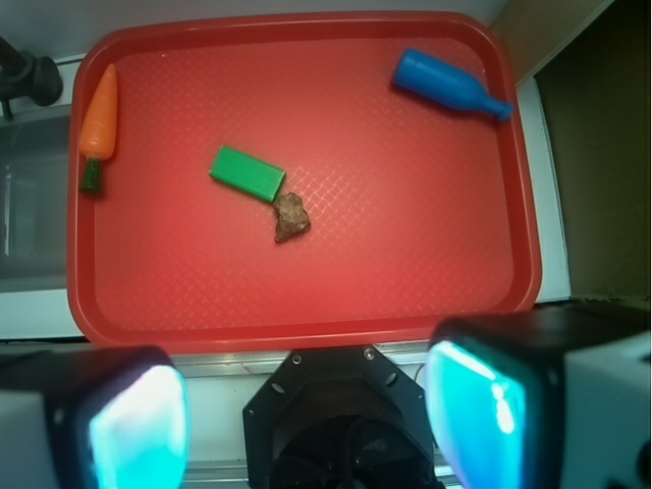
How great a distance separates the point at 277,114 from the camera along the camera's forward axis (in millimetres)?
314

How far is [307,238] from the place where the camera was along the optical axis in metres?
0.303

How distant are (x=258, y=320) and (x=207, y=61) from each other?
0.826ft

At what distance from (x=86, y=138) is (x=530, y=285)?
41.7 centimetres

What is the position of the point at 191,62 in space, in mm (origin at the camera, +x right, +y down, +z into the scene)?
(-115, -182, 317)

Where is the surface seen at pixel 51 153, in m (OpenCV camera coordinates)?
(-0.258, -0.096, 0.316)

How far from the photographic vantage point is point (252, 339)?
28.1 cm

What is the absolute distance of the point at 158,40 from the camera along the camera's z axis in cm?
31.2

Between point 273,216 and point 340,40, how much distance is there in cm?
18.9

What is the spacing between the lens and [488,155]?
31.6 centimetres

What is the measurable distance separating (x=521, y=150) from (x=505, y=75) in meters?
0.075

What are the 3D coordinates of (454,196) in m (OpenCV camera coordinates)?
(0.136, -0.050, 0.311)

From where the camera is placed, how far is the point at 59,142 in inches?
12.49

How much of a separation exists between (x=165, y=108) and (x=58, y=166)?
0.123 m

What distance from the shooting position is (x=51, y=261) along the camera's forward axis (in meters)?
0.308

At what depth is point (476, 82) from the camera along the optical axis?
29.1 cm

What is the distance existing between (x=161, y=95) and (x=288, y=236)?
0.607 feet

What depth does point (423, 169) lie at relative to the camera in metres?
0.313
